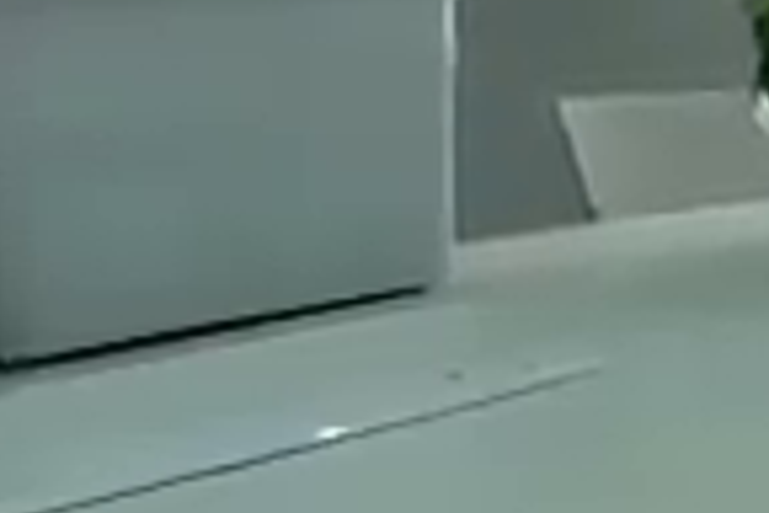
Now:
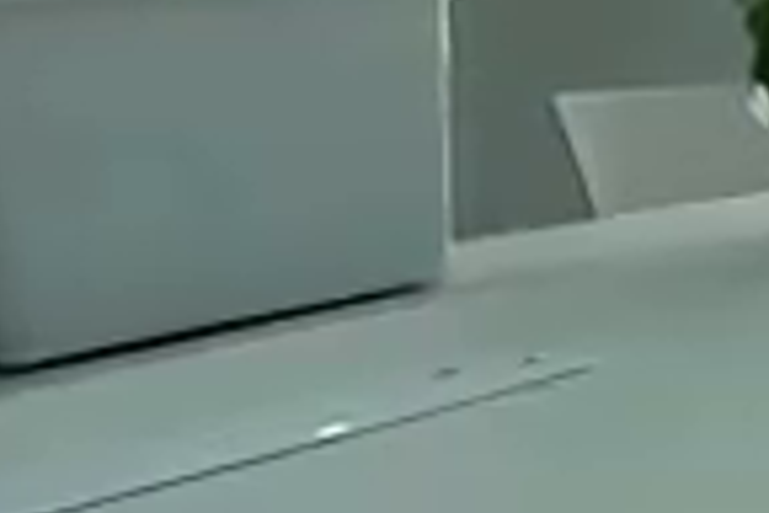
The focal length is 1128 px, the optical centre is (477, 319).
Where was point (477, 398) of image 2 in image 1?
[479, 401]
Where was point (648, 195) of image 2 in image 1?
[651, 200]
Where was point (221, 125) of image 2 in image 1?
[225, 124]
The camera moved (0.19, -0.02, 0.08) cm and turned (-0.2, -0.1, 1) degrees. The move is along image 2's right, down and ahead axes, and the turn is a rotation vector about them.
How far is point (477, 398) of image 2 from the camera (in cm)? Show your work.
Match in image 1: (479, 401)
Lens distortion: small
With the camera's turn undone = (479, 401) rotated by (0.2, 0.1, -1) degrees = (482, 397)
Parallax in x = 482 - 477 = 5 px, too small to triangulate
Depth by eye ≈ 45.2 cm
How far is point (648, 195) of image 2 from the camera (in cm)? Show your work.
Match in image 1: (651, 200)
Lens distortion: small
With the camera's turn undone = (651, 200) rotated by (0.2, 0.1, -1) degrees = (651, 193)
Parallax in x = 651 - 648 = 3 px, too small to triangulate
Depth by eye ≈ 149.8 cm
